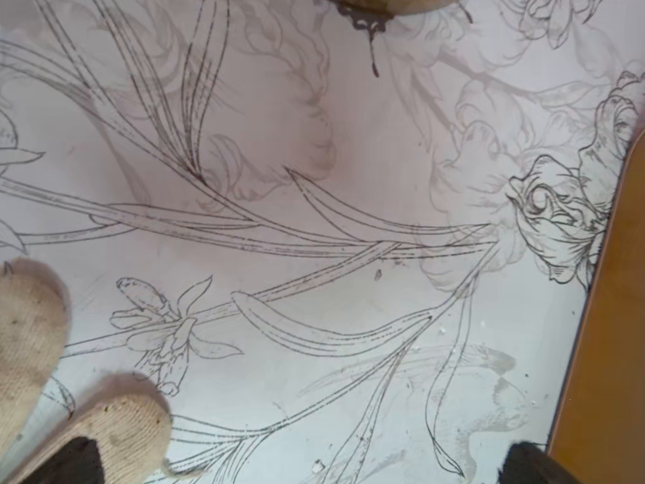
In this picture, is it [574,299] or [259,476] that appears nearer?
[259,476]

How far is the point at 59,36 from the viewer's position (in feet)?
0.401

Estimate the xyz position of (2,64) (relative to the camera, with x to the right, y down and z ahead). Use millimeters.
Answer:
(-95, -50, 118)

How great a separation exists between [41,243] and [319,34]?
11.3 cm

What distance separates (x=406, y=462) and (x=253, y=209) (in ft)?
0.378

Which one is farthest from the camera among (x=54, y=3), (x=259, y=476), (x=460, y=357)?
(x=460, y=357)

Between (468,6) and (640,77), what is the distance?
0.306ft

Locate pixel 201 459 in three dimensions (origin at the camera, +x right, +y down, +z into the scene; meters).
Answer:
(-0.043, 0.072, 0.148)

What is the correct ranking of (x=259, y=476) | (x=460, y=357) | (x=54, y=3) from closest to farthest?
(x=54, y=3) < (x=259, y=476) < (x=460, y=357)

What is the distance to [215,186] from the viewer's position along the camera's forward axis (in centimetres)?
14.1

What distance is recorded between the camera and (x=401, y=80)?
0.517 feet

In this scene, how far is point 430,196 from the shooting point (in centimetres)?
16.6

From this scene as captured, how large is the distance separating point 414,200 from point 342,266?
0.038m

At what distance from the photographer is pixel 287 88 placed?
0.476 ft

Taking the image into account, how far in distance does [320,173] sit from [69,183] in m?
0.083

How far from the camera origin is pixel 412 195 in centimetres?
16.4

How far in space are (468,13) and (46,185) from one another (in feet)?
0.532

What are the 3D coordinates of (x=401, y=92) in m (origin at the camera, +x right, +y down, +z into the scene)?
(0.030, -0.053, 0.158)

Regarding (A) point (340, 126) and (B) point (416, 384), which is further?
(B) point (416, 384)

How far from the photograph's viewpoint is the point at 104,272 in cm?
13.3

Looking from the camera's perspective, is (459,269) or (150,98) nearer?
(150,98)

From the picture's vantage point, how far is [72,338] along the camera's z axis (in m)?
0.132

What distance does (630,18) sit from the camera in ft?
0.615
